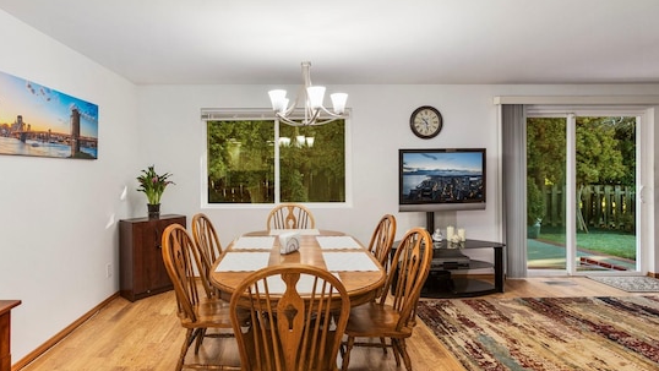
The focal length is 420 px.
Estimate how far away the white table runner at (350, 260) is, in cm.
256.2
